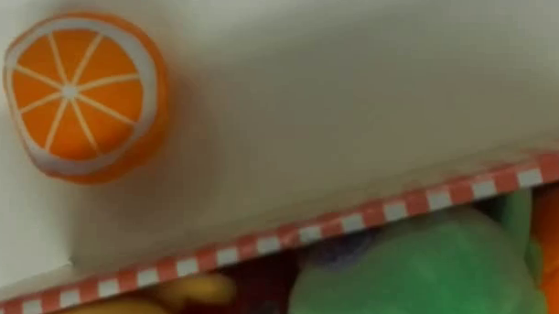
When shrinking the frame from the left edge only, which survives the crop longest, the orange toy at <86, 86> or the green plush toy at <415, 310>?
the green plush toy
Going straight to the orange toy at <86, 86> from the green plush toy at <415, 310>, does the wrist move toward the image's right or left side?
left
